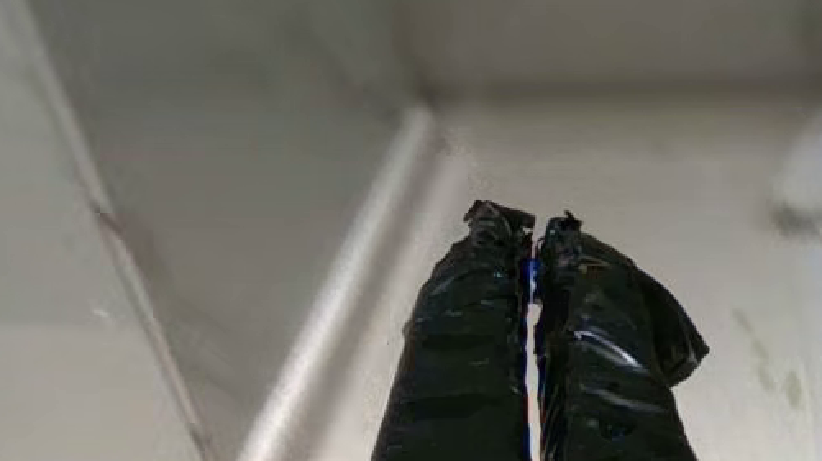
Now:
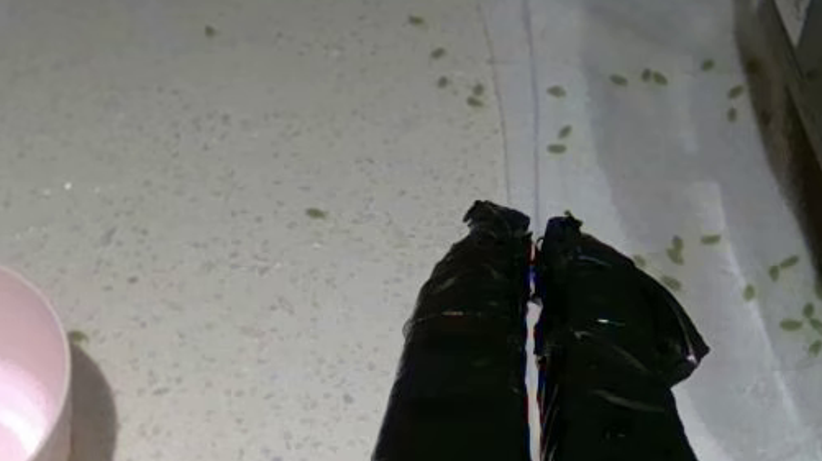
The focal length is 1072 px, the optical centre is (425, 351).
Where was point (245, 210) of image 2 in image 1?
out of view
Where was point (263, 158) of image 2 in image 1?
hidden
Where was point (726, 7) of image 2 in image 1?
out of view
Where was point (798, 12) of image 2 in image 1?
out of view
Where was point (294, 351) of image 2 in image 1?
out of view
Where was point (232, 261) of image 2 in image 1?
out of view
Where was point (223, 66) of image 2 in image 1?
hidden
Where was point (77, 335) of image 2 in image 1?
out of view
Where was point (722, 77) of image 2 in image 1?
out of view
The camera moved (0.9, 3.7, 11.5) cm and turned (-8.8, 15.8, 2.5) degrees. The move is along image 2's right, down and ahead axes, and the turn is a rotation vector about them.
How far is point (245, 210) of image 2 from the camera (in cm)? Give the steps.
Match in image 1: out of view, so can't triangulate
Depth ≈ 39.3 cm
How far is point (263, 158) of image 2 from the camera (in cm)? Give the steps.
Match in image 1: hidden, so can't triangulate
Depth ≈ 40.8 cm
